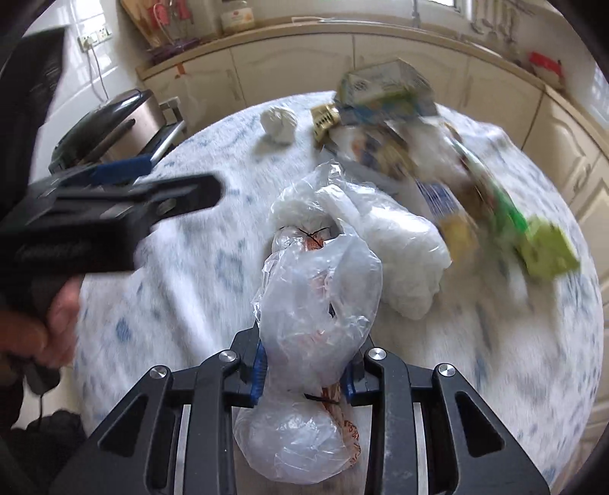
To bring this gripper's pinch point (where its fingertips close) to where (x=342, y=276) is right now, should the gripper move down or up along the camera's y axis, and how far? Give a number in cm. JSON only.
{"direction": "up", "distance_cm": 2.7}

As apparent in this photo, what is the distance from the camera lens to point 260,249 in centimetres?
15.8

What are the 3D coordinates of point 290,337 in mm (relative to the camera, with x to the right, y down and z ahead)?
(-3, 32, 81)

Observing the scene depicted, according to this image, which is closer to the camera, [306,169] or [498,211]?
[498,211]

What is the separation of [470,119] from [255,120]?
30.4 cm

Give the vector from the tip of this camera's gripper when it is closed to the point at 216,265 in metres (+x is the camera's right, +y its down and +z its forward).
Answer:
(-0.059, -0.025, 0.027)

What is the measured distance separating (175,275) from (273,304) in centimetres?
10.9

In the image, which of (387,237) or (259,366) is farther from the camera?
(387,237)

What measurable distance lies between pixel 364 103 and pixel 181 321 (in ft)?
0.68

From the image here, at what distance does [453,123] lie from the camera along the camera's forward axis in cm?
22.4

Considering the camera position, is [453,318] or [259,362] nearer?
[259,362]

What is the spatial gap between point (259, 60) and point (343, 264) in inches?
35.42

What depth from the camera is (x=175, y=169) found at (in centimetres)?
23.2

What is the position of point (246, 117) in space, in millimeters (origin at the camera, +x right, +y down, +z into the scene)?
(-71, -177, 274)

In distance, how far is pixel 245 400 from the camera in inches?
2.61

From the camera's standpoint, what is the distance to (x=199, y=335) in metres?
0.13

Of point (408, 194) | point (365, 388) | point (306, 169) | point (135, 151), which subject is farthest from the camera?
point (135, 151)

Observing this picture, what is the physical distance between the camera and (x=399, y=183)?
0.14 m

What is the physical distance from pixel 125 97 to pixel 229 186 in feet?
1.79

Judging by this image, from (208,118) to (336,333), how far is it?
3.557 ft

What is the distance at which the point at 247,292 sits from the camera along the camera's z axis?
14.2 centimetres

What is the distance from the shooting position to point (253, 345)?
8.8cm

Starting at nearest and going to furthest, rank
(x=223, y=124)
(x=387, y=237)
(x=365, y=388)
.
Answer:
(x=365, y=388) < (x=387, y=237) < (x=223, y=124)

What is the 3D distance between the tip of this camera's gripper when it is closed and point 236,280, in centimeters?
4.9

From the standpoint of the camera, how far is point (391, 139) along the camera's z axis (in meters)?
0.15

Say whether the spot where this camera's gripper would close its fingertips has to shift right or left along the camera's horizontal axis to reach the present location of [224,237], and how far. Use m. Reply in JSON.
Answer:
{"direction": "left", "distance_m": 0.057}

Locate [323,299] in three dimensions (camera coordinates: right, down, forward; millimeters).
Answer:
(9, 18, 82)
